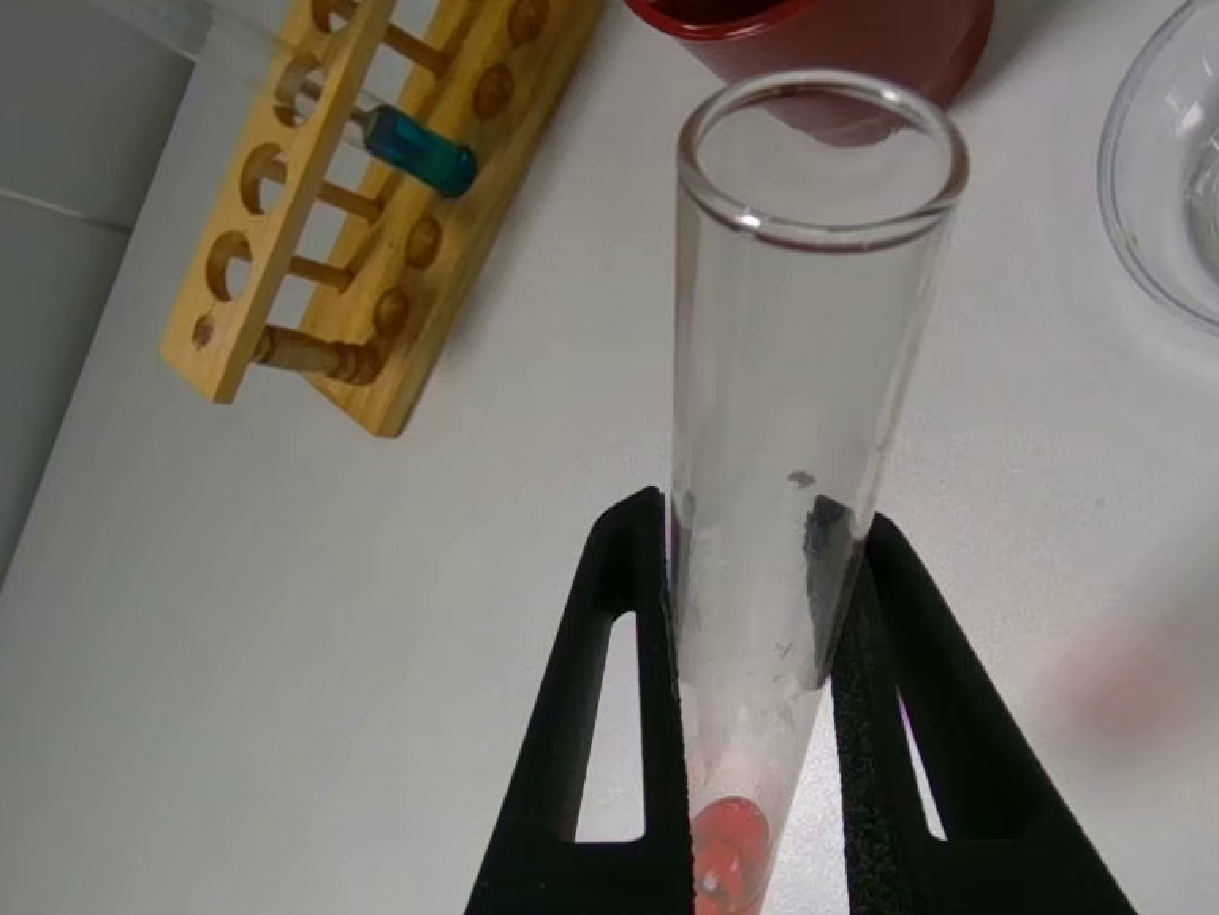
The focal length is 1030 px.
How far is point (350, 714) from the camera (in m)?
0.425
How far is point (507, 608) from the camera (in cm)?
38.1
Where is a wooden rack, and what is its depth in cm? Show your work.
Pixel: (499, 49)
Edge pixels: (244, 126), (492, 239)
Size in the image = sqrt((492 - 244)**2 + (239 - 126)**2) = 273 px
Actual size ~ 9.2 cm
Distance = focal length * actual size / size in the image = 1030 * 9.2 / 273 = 34.7 cm
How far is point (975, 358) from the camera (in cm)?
29.3
